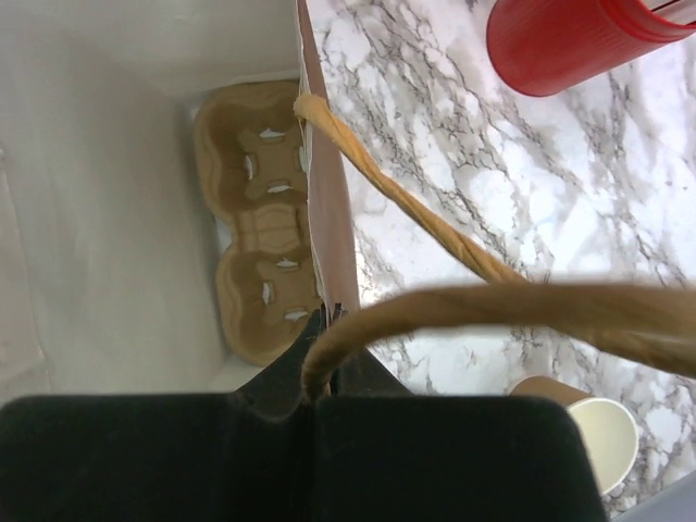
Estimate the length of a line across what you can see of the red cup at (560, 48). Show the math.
Actual span ≈ 13.8 cm
Endpoints: (487, 48), (657, 48)
Span in the image = 657 − 487 = 170 px
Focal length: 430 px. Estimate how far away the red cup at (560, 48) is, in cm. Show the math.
Distance from the camera = focal length × actual span / span in the image = 430 × 13.8 / 170 = 34.9 cm
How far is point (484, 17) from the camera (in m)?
0.389
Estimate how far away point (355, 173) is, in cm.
38.2
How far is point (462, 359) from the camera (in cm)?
42.1
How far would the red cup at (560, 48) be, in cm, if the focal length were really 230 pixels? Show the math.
Distance from the camera = focal length × actual span / span in the image = 230 × 13.8 / 170 = 18.7 cm
